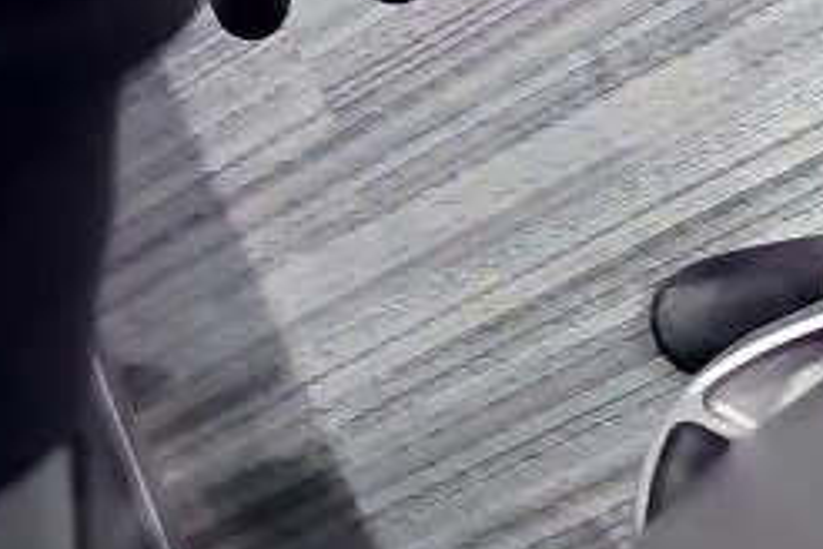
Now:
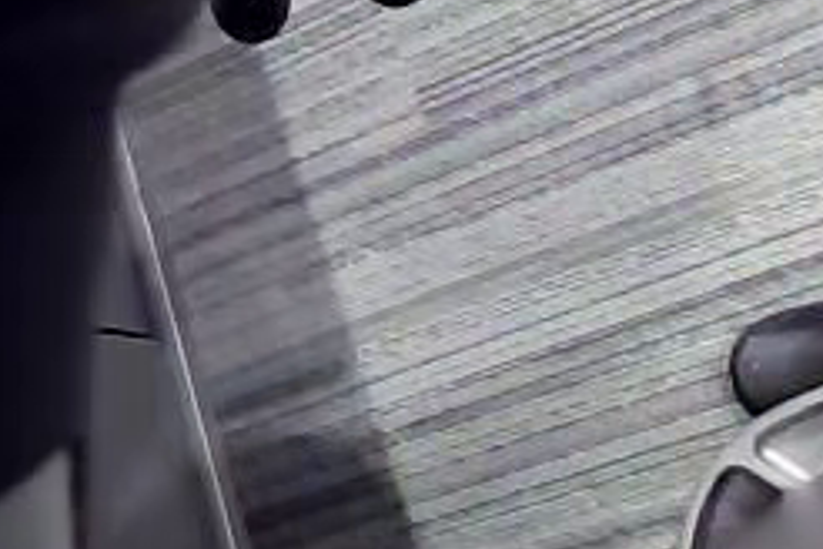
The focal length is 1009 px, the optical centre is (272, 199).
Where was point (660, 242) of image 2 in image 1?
[570, 212]
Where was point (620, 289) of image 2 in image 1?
[537, 262]
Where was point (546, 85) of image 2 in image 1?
[447, 72]
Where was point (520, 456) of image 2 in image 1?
[461, 437]
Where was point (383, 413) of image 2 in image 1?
[324, 411]
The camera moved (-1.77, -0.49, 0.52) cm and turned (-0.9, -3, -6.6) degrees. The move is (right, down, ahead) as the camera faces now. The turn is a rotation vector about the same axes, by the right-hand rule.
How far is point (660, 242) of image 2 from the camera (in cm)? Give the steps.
Match in image 1: (570, 212)
Lens distortion: small
Without the rotation = (570, 212) rotated by (0.9, 3, 6.6) degrees = (626, 234)
Parallax in x = 626 - 660 = -34 px
Pixels from centre = 626 - 272 = 354 px
Depth = (focal length * move right - pixels from centre * move ahead) / parallax = (1009 * (-1.77) - 354 * 0.52) / (-34) = (-1785.93 - 184.08) / (-34) = -1970.01 / (-34) = 57.9 cm
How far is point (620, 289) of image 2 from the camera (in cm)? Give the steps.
Match in image 1: (537, 262)
Lens distortion: small
Without the rotation = (537, 262) rotated by (0.9, 3, 6.6) degrees = (586, 280)
Parallax in x = 586 - 620 = -34 px
Pixels from centre = 586 - 272 = 314 px
Depth = (focal length * move right - pixels from centre * move ahead) / parallax = (1009 * (-1.77) - 314 * 0.52) / (-34) = (-1785.93 - 163.28) / (-34) = -1949.21 / (-34) = 57.3 cm
